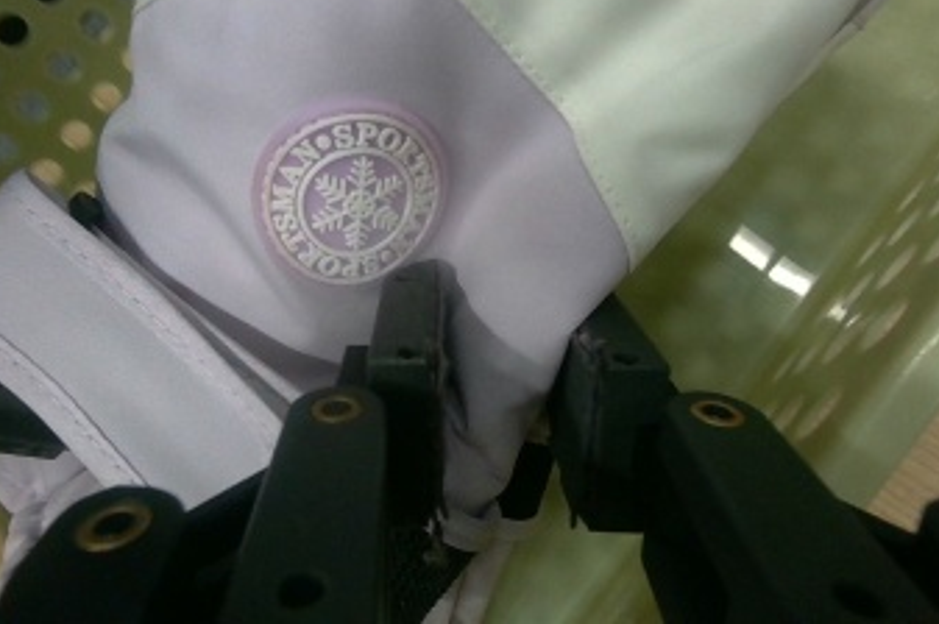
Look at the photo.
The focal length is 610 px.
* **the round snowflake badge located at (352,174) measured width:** 27mm.
